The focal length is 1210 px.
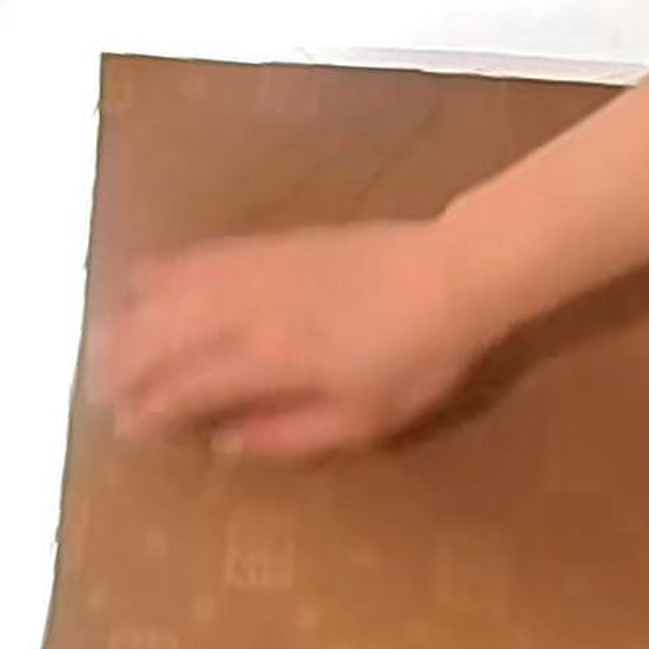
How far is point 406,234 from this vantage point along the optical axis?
0.468 m

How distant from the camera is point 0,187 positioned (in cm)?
58.2

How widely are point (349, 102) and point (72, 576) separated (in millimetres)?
252

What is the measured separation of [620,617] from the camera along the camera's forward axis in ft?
1.759

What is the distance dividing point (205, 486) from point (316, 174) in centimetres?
15.5

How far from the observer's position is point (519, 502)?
54.7cm

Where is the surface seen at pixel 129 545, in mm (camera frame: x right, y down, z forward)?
(-85, 96, 536)

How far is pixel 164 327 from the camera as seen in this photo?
0.494m

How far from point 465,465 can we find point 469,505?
18 mm

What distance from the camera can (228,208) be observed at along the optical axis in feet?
1.875

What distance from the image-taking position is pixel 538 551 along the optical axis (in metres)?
0.542

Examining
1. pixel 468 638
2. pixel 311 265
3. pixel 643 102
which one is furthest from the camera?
pixel 468 638

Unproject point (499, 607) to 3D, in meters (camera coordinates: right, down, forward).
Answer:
(0.074, 0.119, 0.535)

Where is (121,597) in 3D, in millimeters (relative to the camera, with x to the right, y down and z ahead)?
(-88, 117, 532)

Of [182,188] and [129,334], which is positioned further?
[182,188]

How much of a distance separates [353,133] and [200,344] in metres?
0.154

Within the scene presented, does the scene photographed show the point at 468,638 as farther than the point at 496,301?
Yes

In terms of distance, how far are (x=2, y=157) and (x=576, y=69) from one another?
28.3 cm

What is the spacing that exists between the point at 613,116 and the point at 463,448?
0.609ft

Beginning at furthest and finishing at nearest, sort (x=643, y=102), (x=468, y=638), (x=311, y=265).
(x=468, y=638) > (x=311, y=265) > (x=643, y=102)

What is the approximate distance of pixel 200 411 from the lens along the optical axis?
47.9cm

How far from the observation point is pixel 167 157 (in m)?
0.574

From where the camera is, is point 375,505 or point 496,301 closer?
point 496,301
